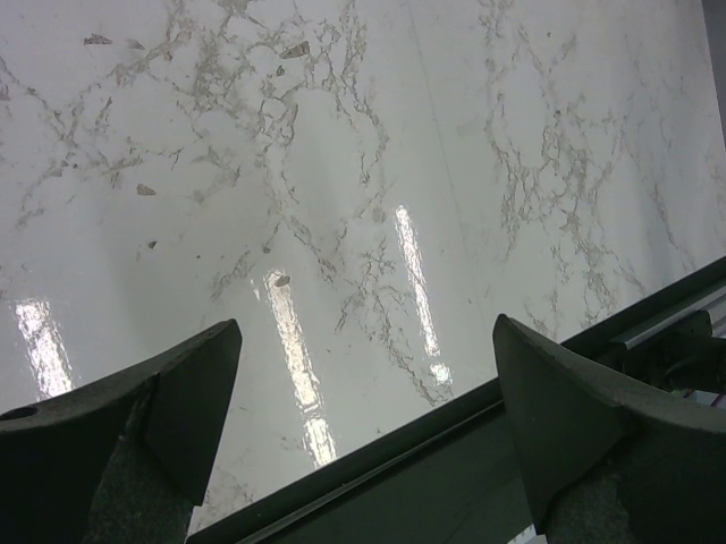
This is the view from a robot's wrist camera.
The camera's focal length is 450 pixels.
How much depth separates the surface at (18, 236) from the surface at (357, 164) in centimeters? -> Something like 10.3 centimeters.
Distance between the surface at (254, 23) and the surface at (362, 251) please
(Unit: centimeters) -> ~17.8 centimeters
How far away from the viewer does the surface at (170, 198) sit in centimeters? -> Maybe 27.9 centimeters.
